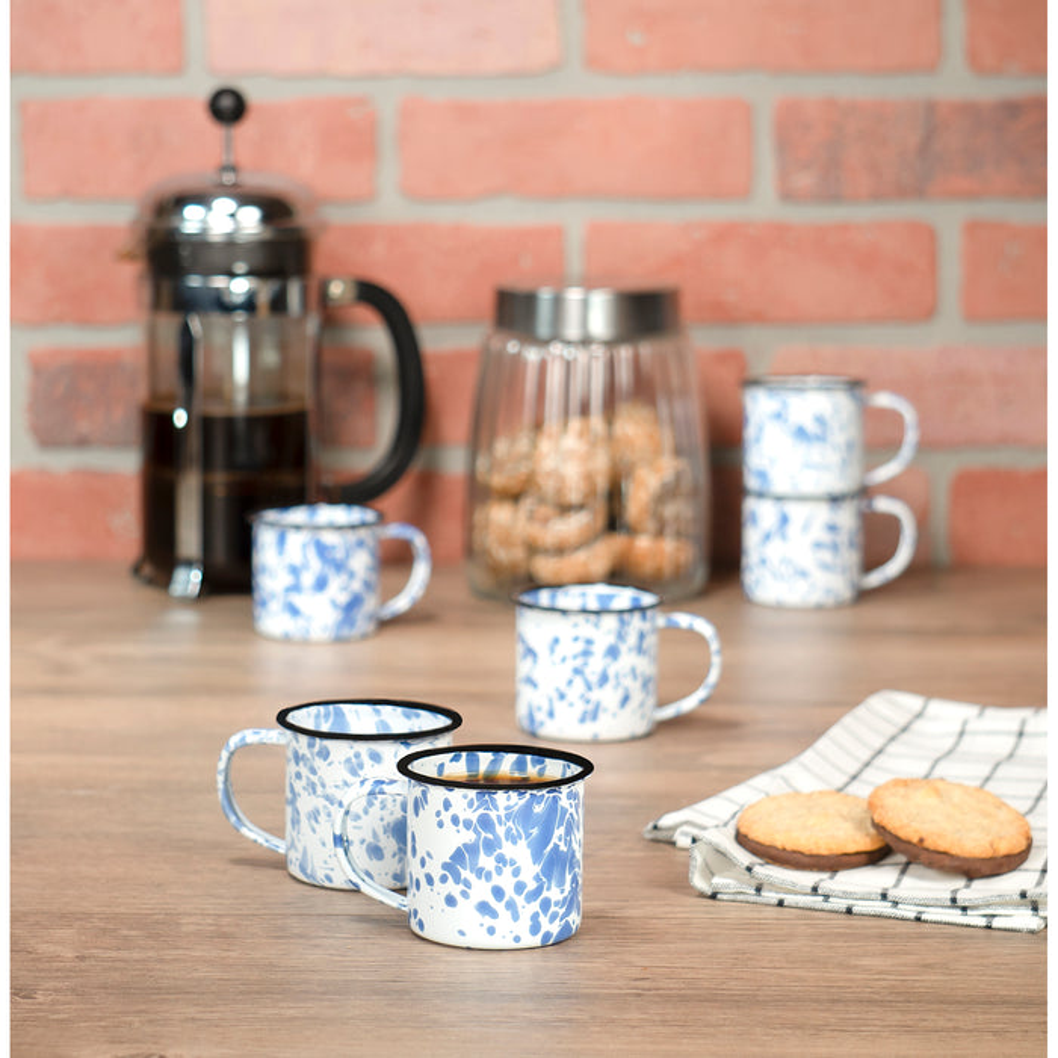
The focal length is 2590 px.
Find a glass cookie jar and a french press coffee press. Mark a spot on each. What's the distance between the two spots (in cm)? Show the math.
Glass cookie jar: pixel (588, 443), depth ≈ 136.3 cm
French press coffee press: pixel (241, 369), depth ≈ 140.6 cm
Offset across the image ≈ 19.3 cm
Depth offset = 140.6 − 136.3 = 4.3 cm
Distance = √(offset across the image² + depth offset²) = √(19.3² + 4.3²) = 19.8 cm
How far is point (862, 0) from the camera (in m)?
1.477
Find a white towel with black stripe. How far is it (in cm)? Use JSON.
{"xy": [868, 767], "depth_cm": 106.8}
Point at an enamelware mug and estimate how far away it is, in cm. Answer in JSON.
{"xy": [481, 845], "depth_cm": 90.1}
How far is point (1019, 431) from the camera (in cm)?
150.4
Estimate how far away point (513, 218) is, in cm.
149.4
